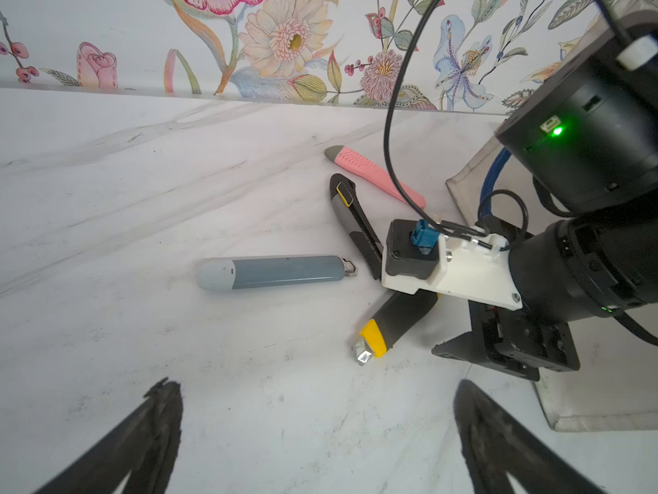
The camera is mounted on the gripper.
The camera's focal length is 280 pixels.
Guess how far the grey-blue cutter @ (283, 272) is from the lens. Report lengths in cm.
27.5 cm.
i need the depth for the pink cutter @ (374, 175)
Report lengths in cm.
38.9 cm.
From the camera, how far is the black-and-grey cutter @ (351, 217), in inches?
13.0 in.
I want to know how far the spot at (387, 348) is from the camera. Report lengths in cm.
26.5 cm.
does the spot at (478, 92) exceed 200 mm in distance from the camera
Yes.
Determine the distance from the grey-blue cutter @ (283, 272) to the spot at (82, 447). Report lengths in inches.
7.2 in.
